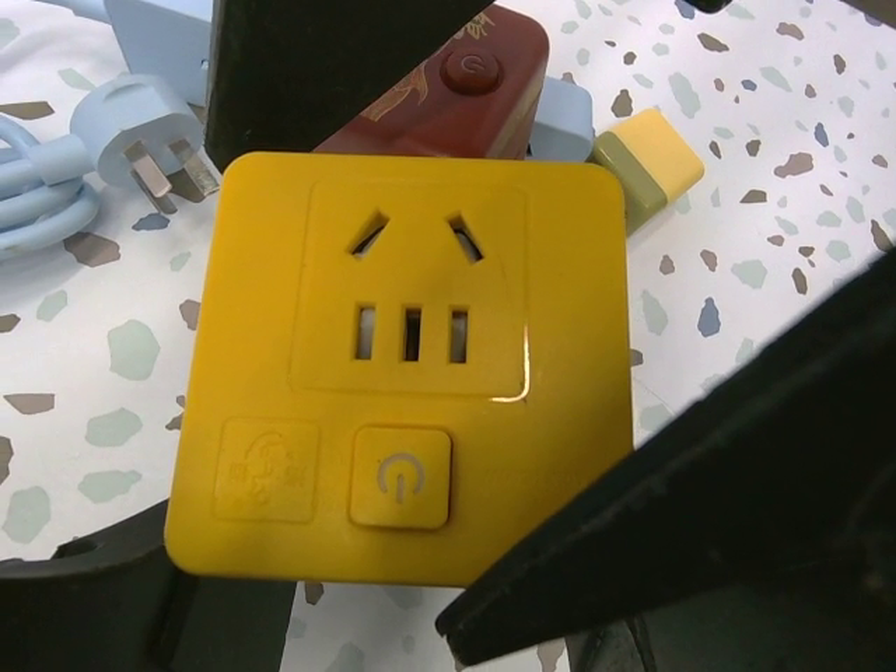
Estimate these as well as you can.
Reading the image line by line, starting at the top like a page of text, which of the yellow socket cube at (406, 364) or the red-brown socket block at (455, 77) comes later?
the yellow socket cube
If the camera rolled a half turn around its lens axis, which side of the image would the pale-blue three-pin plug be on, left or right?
right
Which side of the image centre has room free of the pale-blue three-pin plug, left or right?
right
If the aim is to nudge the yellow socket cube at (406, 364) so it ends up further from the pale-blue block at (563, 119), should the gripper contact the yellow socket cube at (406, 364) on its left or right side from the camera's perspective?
right
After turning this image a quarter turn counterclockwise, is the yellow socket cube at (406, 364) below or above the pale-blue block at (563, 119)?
below
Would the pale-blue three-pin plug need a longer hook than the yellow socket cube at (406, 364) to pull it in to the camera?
yes
